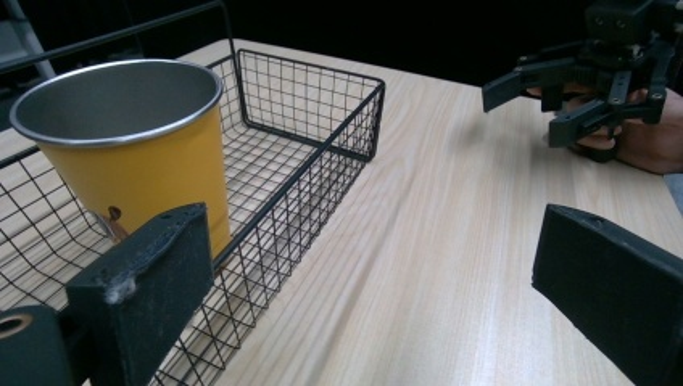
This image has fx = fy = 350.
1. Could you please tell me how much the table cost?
The photo can't show that.
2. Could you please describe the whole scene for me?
A yellow metal cup with a silver rim is by a black wire basket on a light wood-grain table. Two dark gripper fingers reach in from the lower part of the view, and another black gripper with a hand beside it is at the upper right. The background is mostly dark.
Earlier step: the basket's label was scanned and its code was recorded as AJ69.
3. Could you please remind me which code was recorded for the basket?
The code recorded for the basket was AJ69.
4. For this image, is pixel (239, 299) less than 100mm away from the camera? Reply YES or NO.
NO
5. Which is closest to the camera between pixel (380, 245) and the cup at (129, 145)?
the cup at (129, 145)
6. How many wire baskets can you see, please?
One wire basket.
7. I want the one farther from the camera, pixel (488, 139) or pixel (124, 195).
pixel (488, 139)
